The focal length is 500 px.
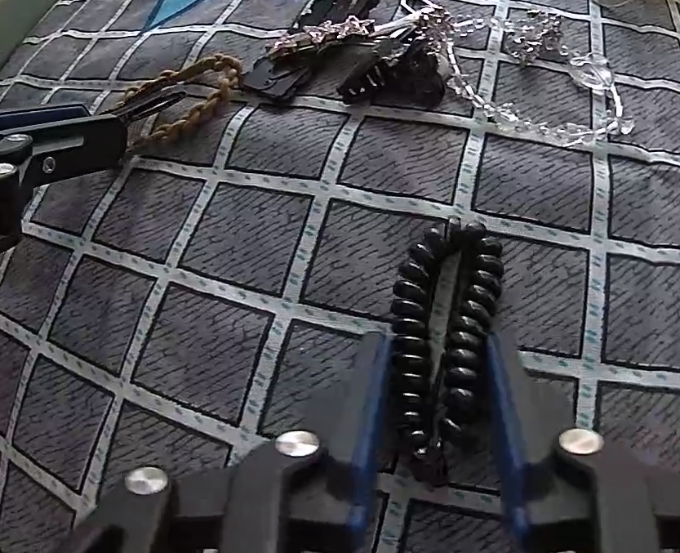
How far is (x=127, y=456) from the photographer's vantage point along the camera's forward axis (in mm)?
132

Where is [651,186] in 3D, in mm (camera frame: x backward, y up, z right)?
(-138, 28, 101)

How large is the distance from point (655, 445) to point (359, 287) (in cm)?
9.3

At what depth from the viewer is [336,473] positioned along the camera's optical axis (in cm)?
7.9

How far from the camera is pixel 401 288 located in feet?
0.430

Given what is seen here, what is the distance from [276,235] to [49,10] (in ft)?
0.915

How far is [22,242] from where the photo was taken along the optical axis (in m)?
0.177

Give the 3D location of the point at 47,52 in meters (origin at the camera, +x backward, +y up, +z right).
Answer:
(-0.241, 0.123, -0.181)

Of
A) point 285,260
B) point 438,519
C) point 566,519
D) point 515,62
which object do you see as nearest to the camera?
point 566,519

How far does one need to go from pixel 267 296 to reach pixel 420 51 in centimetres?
10.0

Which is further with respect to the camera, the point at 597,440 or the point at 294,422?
the point at 294,422

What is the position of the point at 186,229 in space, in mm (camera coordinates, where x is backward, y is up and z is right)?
(-163, 15, -52)

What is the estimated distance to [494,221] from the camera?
0.143m

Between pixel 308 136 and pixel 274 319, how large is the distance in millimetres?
67

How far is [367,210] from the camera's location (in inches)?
6.02

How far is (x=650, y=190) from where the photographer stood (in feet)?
0.453

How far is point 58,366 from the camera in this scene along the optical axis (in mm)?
148

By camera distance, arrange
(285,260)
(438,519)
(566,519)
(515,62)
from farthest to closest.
(515,62) → (285,260) → (438,519) → (566,519)

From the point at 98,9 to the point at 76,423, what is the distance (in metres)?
0.244

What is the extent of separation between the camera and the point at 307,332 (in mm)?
140

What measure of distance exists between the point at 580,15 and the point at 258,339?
187 millimetres

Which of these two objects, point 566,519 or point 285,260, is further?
point 285,260
